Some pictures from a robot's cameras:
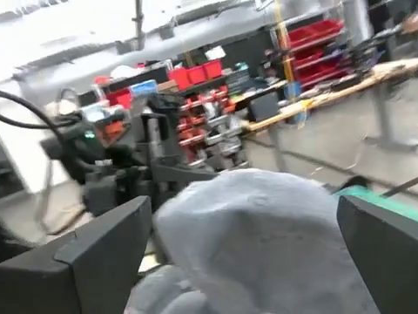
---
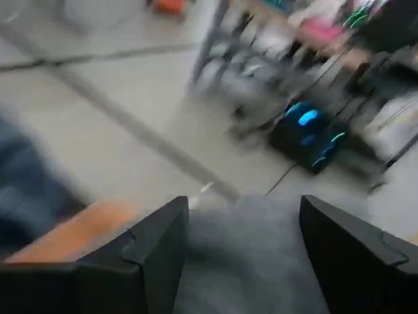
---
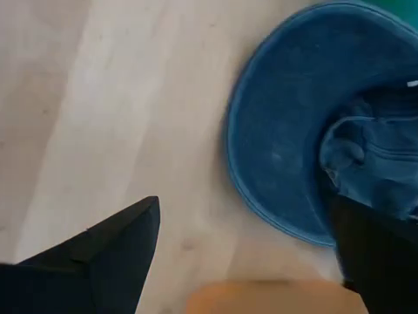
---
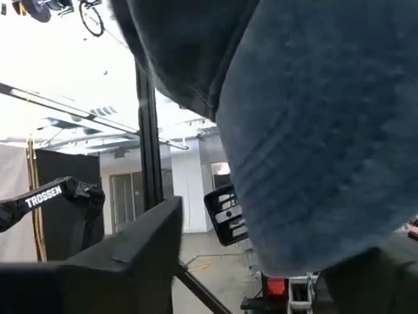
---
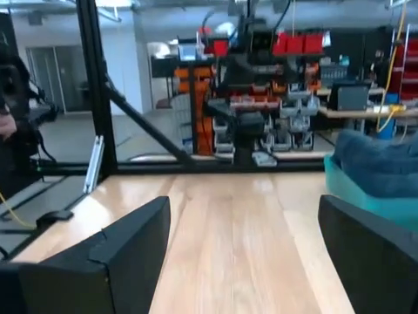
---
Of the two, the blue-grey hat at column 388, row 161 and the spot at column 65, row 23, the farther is the spot at column 65, row 23.
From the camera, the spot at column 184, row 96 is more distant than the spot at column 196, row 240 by 242 cm.
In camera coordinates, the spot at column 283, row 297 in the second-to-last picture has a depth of 240 cm.
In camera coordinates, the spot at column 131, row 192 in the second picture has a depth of 144 cm.
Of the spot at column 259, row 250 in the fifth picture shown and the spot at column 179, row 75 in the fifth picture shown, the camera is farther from the spot at column 179, row 75 in the fifth picture shown.
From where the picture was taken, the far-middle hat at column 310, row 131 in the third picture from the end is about 23 cm away.
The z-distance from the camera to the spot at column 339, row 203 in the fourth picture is 7 cm.
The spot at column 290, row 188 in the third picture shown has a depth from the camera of 22 cm.
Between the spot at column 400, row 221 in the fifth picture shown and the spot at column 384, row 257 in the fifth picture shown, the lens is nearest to the spot at column 384, row 257 in the fifth picture shown.
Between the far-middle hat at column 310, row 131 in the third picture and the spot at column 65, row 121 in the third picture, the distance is 17 cm.
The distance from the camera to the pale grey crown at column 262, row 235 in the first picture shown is 17 cm.
